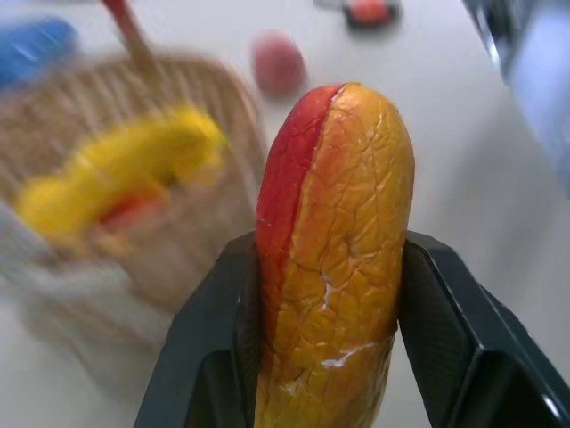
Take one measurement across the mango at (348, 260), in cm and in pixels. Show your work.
Real size ≈ 3.2 cm
Endpoints: (257, 249), (401, 267)
Apparent size = √((401 - 257)² + (267 - 249)²) = 145 px
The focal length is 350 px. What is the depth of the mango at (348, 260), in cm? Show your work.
Depth = focal length × real size / apparent size = 350 × 3.2 / 145 = 7.7 cm
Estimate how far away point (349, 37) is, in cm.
47.5
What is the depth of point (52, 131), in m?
0.270
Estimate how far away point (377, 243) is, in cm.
7.3
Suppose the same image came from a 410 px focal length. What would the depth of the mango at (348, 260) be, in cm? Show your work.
Depth = focal length × real size / apparent size = 410 × 3.2 / 145 = 9.0 cm
